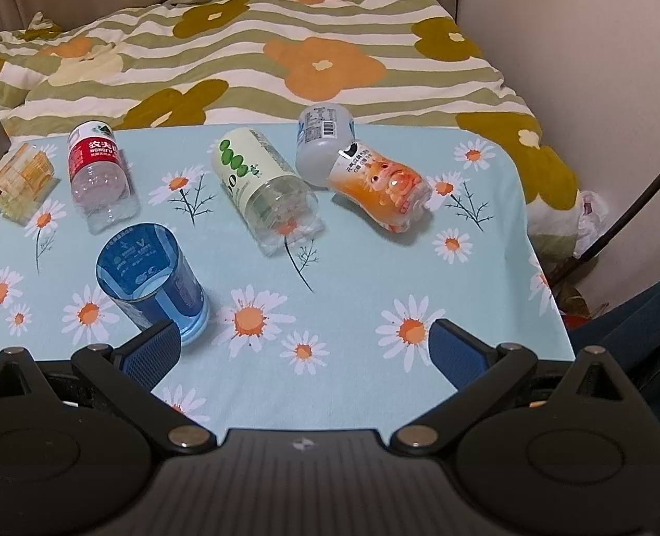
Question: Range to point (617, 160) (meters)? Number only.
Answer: 0.632

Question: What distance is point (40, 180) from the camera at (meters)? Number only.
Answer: 0.356

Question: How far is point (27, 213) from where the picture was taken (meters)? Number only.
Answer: 0.353

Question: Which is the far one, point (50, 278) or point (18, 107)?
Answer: point (18, 107)

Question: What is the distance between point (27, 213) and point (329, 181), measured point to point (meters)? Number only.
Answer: 0.356

